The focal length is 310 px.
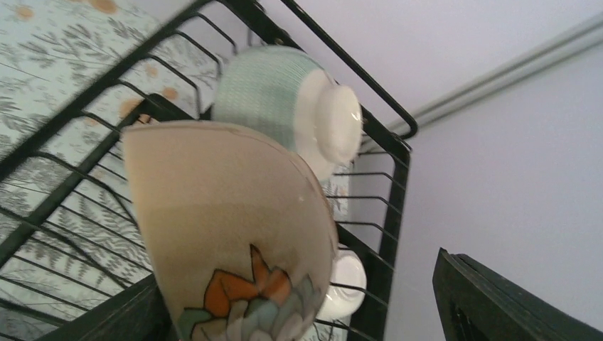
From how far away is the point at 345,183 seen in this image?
58.9cm

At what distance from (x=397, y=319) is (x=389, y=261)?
1.072ft

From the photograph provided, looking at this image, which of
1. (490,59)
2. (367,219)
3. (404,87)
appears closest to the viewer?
(490,59)

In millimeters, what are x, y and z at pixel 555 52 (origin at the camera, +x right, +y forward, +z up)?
(337, 403, 162)

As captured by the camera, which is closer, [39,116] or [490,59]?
[39,116]

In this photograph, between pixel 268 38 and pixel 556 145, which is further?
pixel 556 145

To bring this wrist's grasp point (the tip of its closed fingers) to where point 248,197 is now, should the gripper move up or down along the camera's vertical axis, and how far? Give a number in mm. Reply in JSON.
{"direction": "up", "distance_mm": 28}

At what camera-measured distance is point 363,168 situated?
65.1 centimetres

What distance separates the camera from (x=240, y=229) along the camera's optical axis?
7.6cm

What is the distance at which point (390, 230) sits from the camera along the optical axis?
0.750ft

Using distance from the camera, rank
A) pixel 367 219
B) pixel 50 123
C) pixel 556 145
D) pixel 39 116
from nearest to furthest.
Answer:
pixel 50 123
pixel 39 116
pixel 556 145
pixel 367 219

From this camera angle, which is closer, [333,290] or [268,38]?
[268,38]

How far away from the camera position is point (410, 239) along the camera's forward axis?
0.51 m

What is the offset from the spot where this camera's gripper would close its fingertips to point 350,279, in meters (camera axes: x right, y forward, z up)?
(0.063, 0.326, -0.113)

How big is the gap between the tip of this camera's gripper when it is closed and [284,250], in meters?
0.02

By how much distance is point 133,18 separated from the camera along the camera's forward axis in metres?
0.42

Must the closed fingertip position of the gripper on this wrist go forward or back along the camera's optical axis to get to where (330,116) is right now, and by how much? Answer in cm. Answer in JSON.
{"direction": "forward", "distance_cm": 7.8}

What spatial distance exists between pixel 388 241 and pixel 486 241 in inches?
10.73

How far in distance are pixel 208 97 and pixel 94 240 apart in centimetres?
24.4

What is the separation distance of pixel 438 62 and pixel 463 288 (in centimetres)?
46.1

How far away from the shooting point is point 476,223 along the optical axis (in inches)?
17.08

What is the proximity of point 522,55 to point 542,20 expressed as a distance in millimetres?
54

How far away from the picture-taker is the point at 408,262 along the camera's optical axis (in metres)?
0.50

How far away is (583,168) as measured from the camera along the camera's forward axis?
358 millimetres

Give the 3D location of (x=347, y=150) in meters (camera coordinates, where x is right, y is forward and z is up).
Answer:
(0.027, 0.187, 0.014)

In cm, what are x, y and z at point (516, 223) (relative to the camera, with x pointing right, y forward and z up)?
(27.8, 39.4, -6.5)

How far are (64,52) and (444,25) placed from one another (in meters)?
0.48
